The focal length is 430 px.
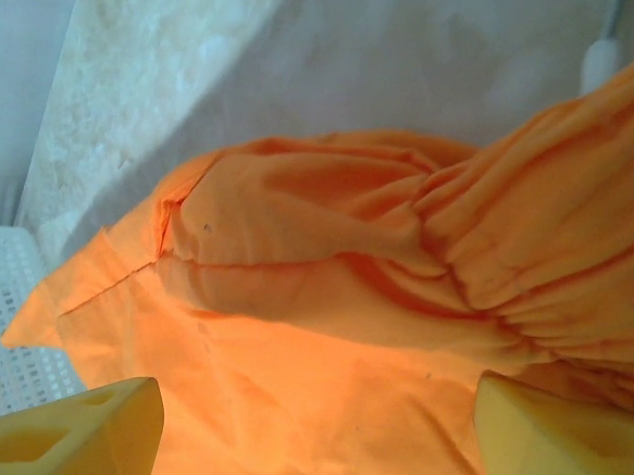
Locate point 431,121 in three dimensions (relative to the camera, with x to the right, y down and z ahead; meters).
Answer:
(0.034, -0.035, 0.128)

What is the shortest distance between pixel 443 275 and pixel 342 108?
0.081m

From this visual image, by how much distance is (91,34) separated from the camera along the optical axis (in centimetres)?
28.3

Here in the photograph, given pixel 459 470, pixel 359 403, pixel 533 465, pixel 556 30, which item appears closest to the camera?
pixel 533 465

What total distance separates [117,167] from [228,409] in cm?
19.2

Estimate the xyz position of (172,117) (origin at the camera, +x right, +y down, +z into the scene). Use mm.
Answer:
(-79, -65, 233)

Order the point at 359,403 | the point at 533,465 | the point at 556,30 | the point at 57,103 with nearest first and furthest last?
the point at 533,465 → the point at 556,30 → the point at 359,403 → the point at 57,103

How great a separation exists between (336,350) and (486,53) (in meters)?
0.102

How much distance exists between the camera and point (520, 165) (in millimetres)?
81

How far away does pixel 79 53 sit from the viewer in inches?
11.99

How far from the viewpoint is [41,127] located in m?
0.408

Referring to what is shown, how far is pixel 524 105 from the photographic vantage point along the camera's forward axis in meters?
0.109

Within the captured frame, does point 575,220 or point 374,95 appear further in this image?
point 374,95

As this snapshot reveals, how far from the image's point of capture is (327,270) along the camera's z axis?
0.106 meters

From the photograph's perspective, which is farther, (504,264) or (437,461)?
(437,461)

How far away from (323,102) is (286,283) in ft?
0.248

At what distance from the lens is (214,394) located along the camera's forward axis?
205mm

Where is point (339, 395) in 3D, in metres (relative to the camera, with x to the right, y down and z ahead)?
(0.008, 0.056, 0.152)

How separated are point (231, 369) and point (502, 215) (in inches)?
5.57

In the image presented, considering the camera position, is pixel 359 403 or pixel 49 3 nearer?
pixel 359 403

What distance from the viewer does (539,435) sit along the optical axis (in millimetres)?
70

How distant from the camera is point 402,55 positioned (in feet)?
0.427

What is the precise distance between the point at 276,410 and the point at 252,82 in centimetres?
13.8
